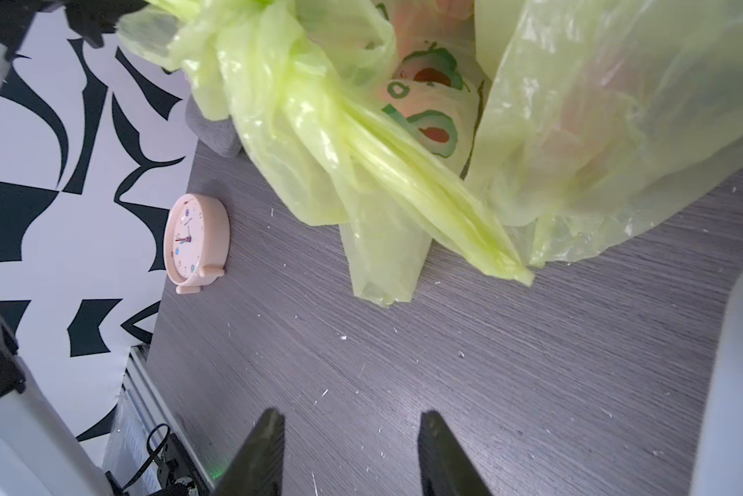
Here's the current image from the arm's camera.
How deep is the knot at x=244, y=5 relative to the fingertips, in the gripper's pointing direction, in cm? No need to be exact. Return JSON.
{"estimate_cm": 9}
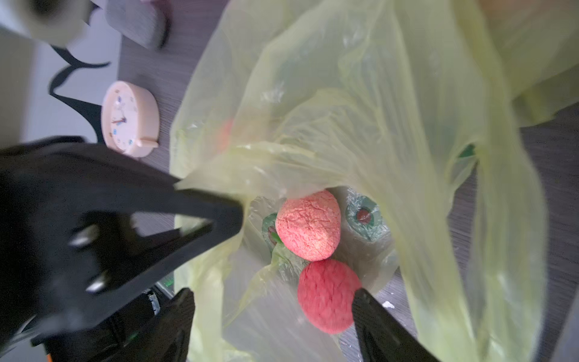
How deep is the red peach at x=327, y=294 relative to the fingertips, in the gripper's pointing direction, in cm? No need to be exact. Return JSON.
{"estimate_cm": 5}
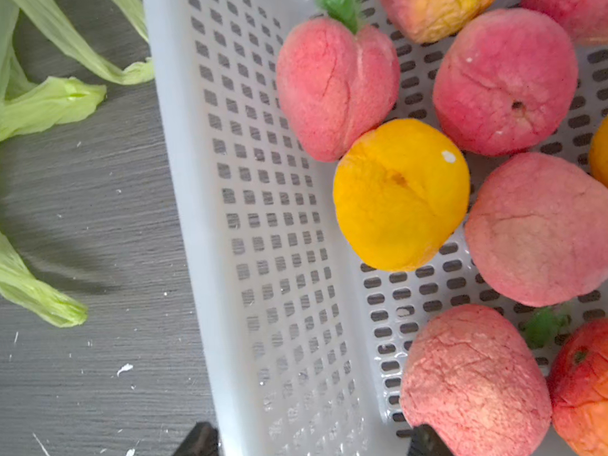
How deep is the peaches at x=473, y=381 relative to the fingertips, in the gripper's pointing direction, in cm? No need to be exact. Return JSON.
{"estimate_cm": 5}
